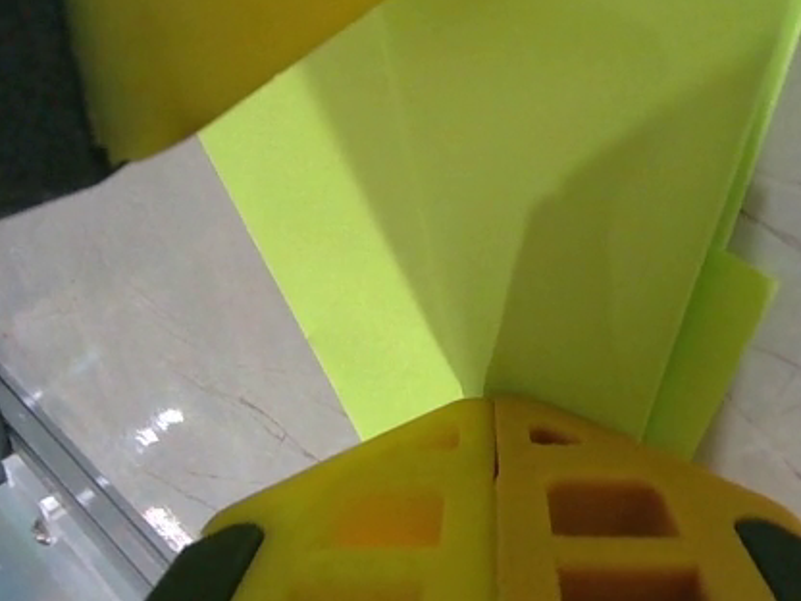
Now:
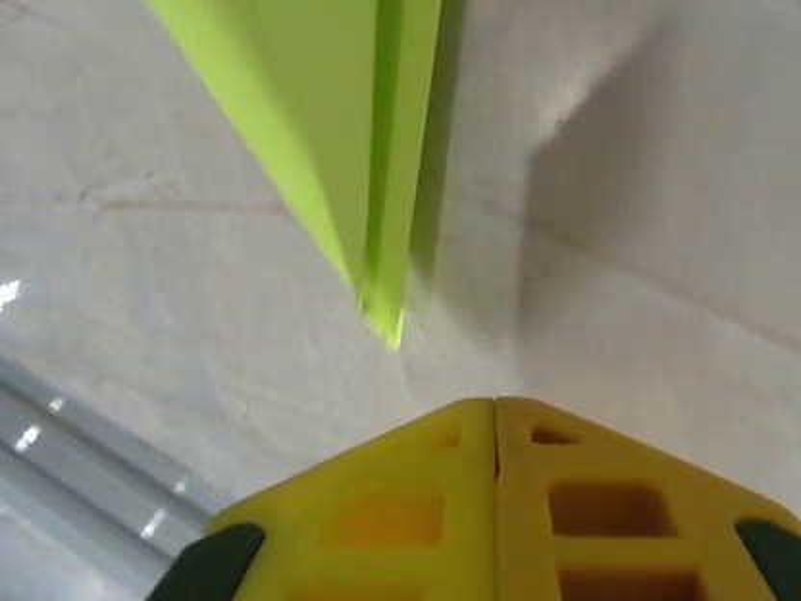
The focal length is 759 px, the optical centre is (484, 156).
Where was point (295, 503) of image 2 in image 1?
on the gripper
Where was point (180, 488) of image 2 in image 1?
out of view
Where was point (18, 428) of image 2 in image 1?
out of view
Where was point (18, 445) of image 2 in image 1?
out of view
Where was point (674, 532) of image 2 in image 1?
on the gripper
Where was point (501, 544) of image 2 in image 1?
on the gripper
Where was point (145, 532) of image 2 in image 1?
out of view
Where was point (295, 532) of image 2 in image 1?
on the gripper
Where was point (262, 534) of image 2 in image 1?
on the gripper
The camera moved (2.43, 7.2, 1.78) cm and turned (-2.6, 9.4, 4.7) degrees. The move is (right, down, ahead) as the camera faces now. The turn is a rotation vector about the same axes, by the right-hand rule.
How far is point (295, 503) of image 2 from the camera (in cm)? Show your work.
Same point in image 1: it moves with the camera, so can't triangulate
Depth ≈ 6.8 cm
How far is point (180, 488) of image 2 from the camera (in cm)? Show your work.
Same point in image 1: out of view, so can't triangulate
Depth ≈ 15.4 cm
